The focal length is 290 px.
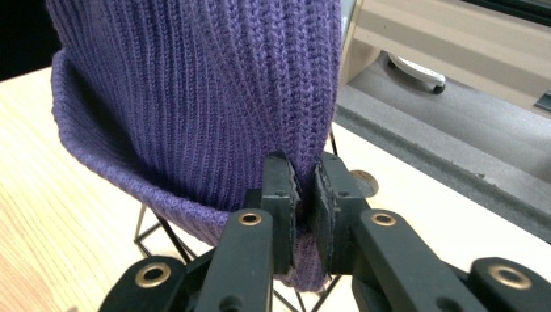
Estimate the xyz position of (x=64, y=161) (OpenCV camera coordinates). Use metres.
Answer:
(-0.279, 0.008, 0.376)

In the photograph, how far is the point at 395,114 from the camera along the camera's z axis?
1472mm

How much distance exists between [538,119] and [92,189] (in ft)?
6.789

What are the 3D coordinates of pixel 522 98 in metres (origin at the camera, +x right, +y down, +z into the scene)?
(0.917, -0.212, 1.046)

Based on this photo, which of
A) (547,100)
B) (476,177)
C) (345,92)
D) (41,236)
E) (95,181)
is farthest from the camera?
(345,92)

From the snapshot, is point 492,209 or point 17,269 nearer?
point 17,269

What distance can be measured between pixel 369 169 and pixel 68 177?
0.402 meters

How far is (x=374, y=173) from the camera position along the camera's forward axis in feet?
1.346

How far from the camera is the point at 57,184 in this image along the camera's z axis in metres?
0.352

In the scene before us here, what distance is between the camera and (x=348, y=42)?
1.361 m

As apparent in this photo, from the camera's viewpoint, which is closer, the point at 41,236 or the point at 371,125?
the point at 41,236

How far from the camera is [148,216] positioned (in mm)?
332

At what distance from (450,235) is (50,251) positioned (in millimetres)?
457

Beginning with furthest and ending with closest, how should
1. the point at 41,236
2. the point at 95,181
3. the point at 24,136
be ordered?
the point at 24,136
the point at 95,181
the point at 41,236

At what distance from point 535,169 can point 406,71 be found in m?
0.797

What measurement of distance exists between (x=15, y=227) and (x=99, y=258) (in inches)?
4.15

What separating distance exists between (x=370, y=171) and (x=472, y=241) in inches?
5.91

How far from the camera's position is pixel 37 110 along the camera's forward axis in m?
0.438

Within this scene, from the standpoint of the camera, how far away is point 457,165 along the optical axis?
4.119 feet

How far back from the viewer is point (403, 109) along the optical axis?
1.506 m

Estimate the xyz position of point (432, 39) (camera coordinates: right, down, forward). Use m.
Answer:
(0.631, -0.468, 1.137)

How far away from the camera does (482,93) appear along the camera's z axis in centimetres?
168.2

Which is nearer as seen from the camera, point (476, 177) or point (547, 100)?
point (547, 100)
